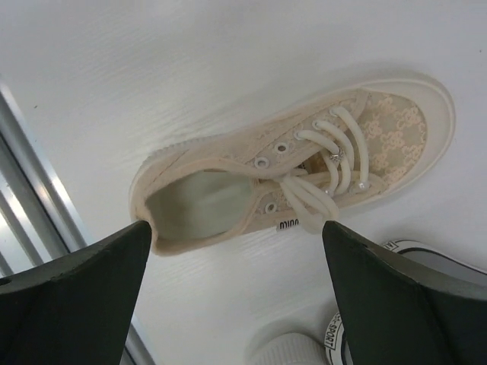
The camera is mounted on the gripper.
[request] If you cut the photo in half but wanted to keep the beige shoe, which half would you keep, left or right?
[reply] Right.
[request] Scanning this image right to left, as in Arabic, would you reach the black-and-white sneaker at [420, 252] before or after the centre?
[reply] Before.
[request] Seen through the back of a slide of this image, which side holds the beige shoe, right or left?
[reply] Left.
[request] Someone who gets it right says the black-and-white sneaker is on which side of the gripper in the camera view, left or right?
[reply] Right.
